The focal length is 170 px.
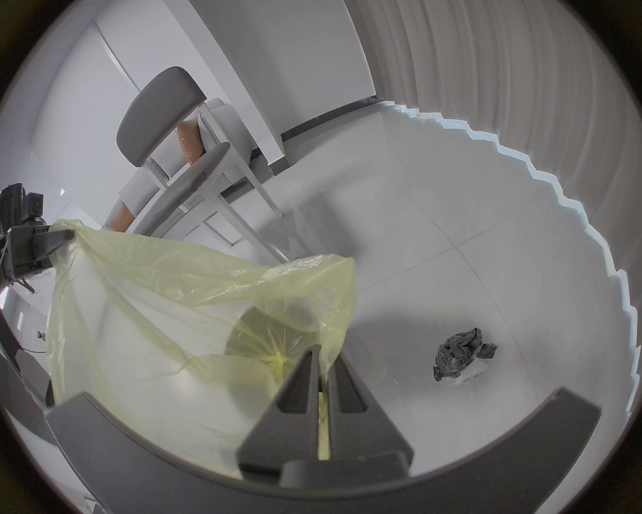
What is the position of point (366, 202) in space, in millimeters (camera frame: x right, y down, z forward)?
(187, -228, 684)

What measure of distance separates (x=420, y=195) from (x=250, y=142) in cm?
156.7

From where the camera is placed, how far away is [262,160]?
58.87 inches

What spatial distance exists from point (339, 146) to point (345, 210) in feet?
2.256

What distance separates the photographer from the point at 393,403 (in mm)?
314

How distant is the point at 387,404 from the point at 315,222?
66.9 cm

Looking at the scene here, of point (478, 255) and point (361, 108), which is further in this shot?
point (361, 108)

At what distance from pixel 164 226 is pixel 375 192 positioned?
74.0 cm

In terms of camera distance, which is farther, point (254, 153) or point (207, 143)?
point (254, 153)

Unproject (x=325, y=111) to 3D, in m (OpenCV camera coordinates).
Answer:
(0.044, -1.469, 1.430)

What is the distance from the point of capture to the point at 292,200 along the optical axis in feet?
2.918

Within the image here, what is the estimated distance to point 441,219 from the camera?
0.513 m

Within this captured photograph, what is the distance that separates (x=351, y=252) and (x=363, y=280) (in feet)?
0.373

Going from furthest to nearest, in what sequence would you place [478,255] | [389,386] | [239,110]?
[239,110]
[478,255]
[389,386]

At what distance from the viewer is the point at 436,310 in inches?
15.29

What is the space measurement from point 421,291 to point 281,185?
0.980m

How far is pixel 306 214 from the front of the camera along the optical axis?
78.4cm

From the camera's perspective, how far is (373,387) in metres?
0.352

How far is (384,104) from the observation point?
1348 mm

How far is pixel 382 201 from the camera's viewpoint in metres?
0.653

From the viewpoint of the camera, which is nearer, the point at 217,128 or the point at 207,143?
the point at 217,128

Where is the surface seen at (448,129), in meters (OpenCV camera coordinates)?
(0.818, -0.820, 0.788)

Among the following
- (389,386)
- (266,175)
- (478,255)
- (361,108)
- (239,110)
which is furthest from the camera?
(361,108)
